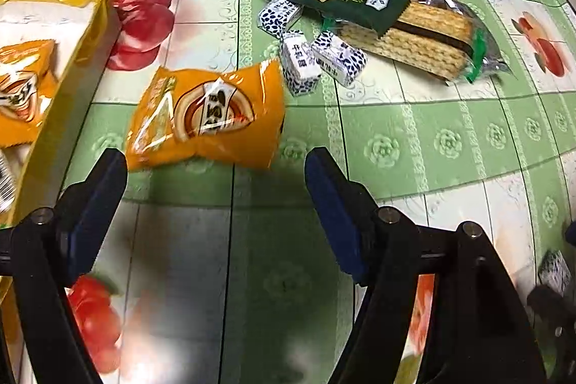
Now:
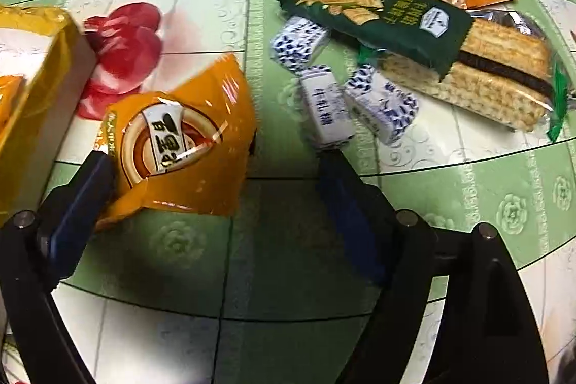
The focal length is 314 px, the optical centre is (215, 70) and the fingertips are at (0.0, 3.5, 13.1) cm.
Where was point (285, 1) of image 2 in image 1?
out of view
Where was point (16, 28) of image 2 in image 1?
[49, 1]
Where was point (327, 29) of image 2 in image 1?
[300, 6]
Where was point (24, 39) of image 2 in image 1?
[56, 10]
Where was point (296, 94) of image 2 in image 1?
[278, 50]
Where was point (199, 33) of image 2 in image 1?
[202, 9]
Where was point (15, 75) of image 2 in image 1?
[47, 40]
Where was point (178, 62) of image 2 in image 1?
[187, 28]
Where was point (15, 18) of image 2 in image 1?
out of view
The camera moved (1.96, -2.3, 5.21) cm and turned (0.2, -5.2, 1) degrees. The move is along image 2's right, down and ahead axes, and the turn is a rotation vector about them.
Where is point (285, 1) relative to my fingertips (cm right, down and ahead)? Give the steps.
In image 1: out of view, so can't triangulate
Depth by eye ≈ 14.9 cm
Right of the camera ≈ 3.5 cm
Down from the camera ≈ -3.4 cm
Offset = (right, down, depth) − fingertips = (3.5, -3.4, 14.9) − (0.0, 3.5, 13.1) = (3.5, -6.9, 1.8) cm
Between the fingers? no
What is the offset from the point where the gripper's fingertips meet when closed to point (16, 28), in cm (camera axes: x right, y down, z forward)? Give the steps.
In image 1: (49, 1)
Lens distortion: too large to triangulate
Depth by eye ≈ 17.0 cm
Right of the camera ≈ -12.7 cm
Down from the camera ≈ -2.7 cm
Offset = (right, down, depth) − fingertips = (-12.7, -2.7, 17.0) − (0.0, 3.5, 13.1) = (-12.7, -6.2, 3.9) cm
Between the fingers? no
